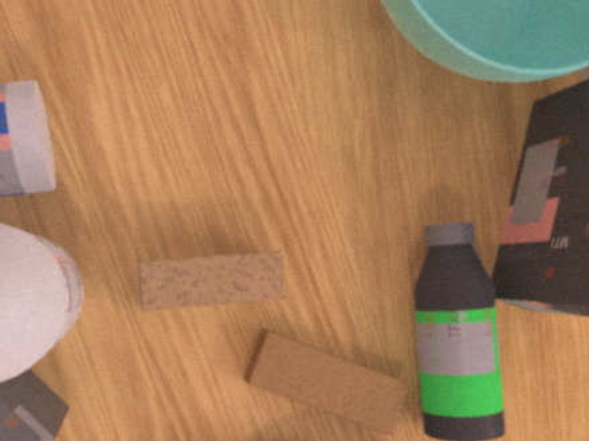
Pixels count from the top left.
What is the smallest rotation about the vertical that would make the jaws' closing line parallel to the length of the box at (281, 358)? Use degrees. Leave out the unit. 20
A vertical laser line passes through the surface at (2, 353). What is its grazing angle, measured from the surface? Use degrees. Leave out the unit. 32
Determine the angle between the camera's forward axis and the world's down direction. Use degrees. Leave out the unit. 14
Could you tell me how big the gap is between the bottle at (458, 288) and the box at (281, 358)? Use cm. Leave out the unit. 0.7
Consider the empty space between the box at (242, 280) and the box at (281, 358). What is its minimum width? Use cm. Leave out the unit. 2.0
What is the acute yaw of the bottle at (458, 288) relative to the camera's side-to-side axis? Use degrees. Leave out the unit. 86
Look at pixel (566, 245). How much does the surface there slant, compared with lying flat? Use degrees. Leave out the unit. 90
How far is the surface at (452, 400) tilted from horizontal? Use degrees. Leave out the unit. 38
